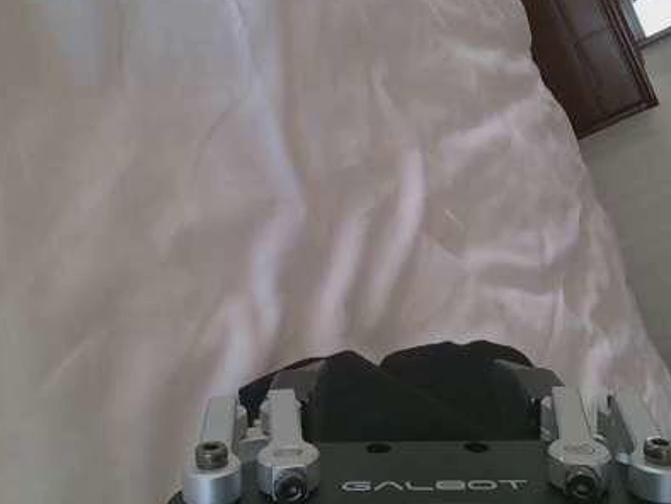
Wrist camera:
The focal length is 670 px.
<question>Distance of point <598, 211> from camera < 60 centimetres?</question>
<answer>no</answer>
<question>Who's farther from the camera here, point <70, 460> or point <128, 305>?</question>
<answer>point <128, 305></answer>
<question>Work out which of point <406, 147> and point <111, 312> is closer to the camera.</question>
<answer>point <111, 312></answer>
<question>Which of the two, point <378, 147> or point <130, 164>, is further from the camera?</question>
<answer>point <378, 147></answer>
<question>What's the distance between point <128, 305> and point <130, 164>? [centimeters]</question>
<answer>5</answer>
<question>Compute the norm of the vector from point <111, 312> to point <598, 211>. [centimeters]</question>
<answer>141</answer>
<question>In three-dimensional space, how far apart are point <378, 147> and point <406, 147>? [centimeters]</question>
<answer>6</answer>
